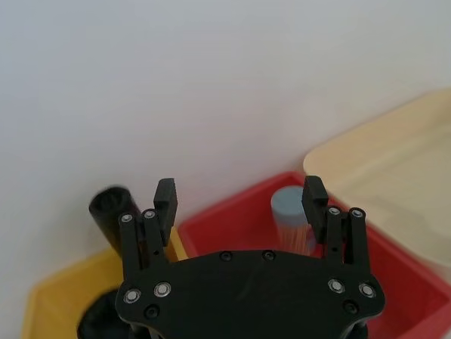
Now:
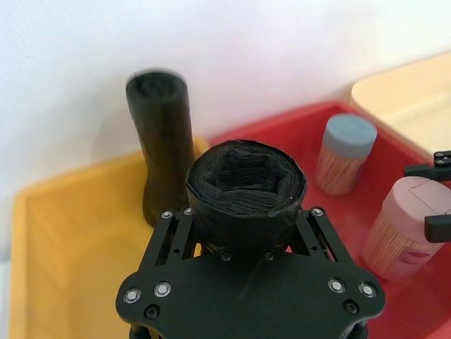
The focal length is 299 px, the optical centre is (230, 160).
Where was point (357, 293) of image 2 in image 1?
on the gripper
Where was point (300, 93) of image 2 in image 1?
[255, 171]
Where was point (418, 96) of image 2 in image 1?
[386, 148]
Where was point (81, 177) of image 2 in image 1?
[77, 269]
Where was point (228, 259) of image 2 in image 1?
on the gripper
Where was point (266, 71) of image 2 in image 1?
[215, 163]
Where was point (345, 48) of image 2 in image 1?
[287, 128]
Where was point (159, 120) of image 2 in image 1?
[112, 227]
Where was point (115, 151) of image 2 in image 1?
[102, 245]
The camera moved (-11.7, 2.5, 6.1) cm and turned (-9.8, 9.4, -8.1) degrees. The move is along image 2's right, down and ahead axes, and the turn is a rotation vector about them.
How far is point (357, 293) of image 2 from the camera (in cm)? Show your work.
Same point in image 1: it moves with the camera, so can't triangulate
Estimated depth ≈ 10.0 cm
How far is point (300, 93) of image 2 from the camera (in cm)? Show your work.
Same point in image 1: (255, 171)
Lens distortion: small
With the camera's turn undone = (255, 171) rotated by (9.8, -9.4, 8.1) degrees = (208, 120)
Parallax in x = 208 - 300 = -92 px
Pixels from centre = 208 - 230 = -22 px
Depth = (focal length · move right - pixels from centre · move ahead) / parallax = (299 · (-11.7) - (-22) · 6.1) / (-92) = (-3498.3 - (-134.2)) / (-92) = -3364.1 / (-92) = 36.6 cm
